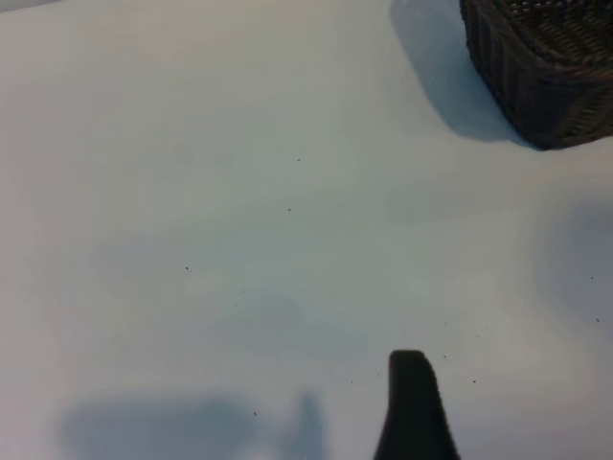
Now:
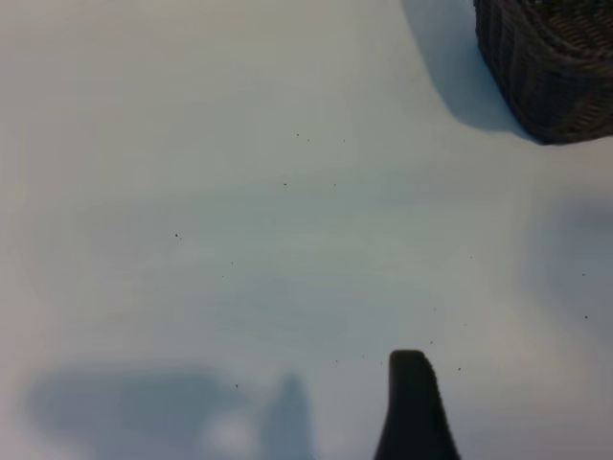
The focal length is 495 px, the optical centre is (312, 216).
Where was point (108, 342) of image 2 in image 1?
[127, 374]
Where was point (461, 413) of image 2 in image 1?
[477, 424]
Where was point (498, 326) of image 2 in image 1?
[509, 334]
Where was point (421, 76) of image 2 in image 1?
[416, 91]
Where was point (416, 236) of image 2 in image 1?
[421, 249]
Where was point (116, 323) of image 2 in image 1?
[133, 355]
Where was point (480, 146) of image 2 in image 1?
[478, 156]
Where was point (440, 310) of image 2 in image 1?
[449, 323]
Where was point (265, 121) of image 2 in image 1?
[266, 146]
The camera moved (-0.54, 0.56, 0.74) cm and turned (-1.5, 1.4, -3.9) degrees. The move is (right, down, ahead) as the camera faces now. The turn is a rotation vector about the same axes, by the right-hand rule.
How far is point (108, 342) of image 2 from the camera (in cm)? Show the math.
In image 1: (127, 374)
Lens distortion: small
With the camera's turn undone = (127, 374) rotated by (1.5, -1.4, 3.9) degrees = (105, 348)
Parallax in y = 348 - 342 = 6 px, too small to triangulate
Depth by eye ≈ 31.7 cm
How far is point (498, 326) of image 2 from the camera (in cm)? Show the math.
In image 1: (509, 334)
Lens distortion: small
With the camera's turn undone = (509, 334) rotated by (1.5, -1.4, 3.9) degrees = (486, 332)
Parallax in x = 486 - 498 = -12 px
Pixels from centre = 486 - 312 = 174 px
Depth = (focal length · move right - pixels from centre · move ahead) / parallax = (495 · (-0.54) - 174 · 0.74) / (-12) = (-267.3 - 128.76) / (-12) = -396.06 / (-12) = 33.0 cm
